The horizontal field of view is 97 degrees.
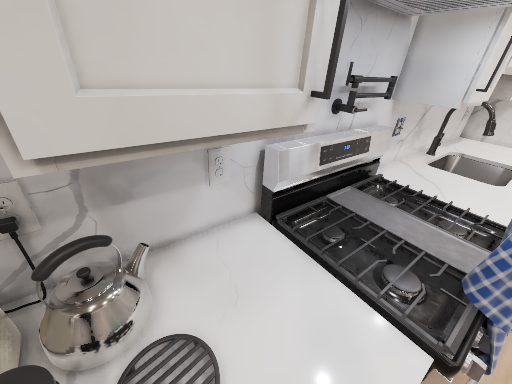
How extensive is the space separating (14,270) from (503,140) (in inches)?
127.72

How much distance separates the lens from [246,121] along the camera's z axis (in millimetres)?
341

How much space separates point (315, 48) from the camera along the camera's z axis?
0.359 metres

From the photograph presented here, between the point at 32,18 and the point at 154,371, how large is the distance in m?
0.522

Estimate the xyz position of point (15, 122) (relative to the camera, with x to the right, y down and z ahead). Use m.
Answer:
(-0.213, -0.061, 0.199)

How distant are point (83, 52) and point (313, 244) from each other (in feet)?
2.341

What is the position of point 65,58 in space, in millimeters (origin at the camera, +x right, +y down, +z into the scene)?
(-170, -119, 202)

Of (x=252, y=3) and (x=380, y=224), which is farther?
(x=380, y=224)

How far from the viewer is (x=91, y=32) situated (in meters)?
0.210

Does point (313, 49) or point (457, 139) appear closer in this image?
point (313, 49)

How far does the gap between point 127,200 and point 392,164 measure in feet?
5.022

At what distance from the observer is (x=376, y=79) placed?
890mm

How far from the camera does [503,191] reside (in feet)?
3.983

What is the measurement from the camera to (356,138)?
952 millimetres

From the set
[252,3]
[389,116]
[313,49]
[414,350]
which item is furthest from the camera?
[389,116]

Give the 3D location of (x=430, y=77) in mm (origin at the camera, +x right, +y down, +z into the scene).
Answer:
(789, -518, 1019)

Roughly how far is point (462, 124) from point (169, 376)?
2924 mm

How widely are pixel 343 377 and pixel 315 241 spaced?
1.361 feet

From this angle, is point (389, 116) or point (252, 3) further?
point (389, 116)

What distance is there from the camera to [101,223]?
1.882 ft

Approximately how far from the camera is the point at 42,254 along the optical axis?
0.525 metres

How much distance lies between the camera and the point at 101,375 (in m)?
0.417

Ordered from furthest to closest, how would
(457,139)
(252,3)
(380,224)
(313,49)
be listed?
1. (457,139)
2. (380,224)
3. (313,49)
4. (252,3)
